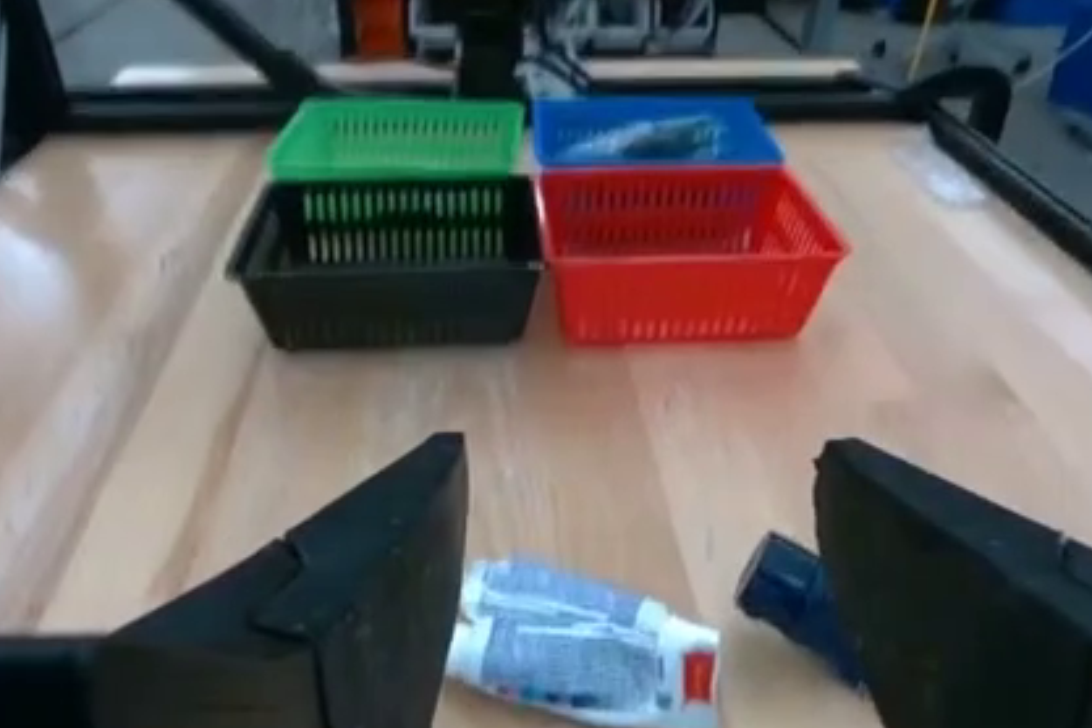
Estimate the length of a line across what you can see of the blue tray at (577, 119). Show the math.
Real span ≈ 14.9 cm
Edge pixels: (532, 134), (765, 129)
Span in pixels = √((765 − 532)² + (134 − 129)²) = 233 px
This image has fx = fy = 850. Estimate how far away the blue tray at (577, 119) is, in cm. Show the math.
Depth = focal length × real span ÷ span in pixels = 850 × 14.9 ÷ 233 = 54.4 cm
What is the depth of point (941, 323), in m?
0.466
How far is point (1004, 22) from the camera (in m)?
3.496
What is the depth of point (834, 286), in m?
0.497
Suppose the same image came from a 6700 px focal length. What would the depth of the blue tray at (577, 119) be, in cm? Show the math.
Depth = focal length × real span ÷ span in pixels = 6700 × 14.9 ÷ 233 = 428.5 cm
